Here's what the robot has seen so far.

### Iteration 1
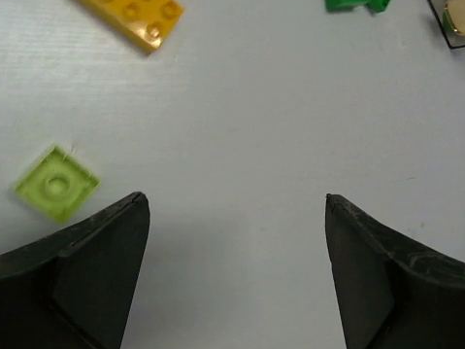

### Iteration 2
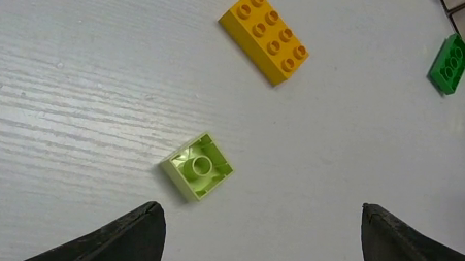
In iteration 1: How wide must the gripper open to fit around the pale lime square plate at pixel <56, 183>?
3.2cm
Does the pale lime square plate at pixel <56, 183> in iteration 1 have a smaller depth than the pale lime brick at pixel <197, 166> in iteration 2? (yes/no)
yes
